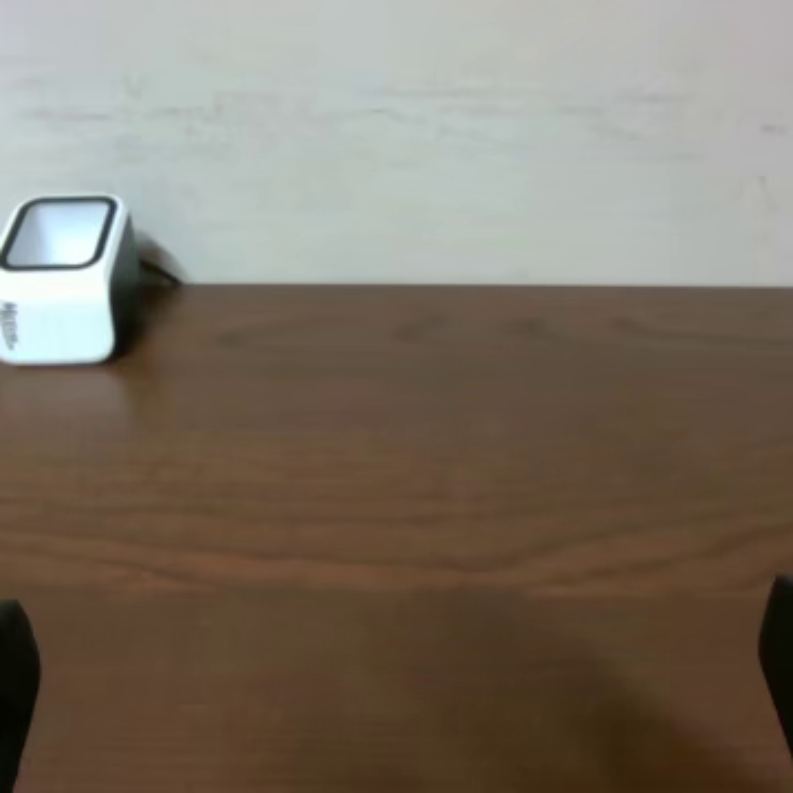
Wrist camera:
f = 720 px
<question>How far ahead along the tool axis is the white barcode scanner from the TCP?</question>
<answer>37.9 cm along the approach axis.</answer>
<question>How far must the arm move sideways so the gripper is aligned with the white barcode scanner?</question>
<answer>About 21.5 cm left, I think.</answer>
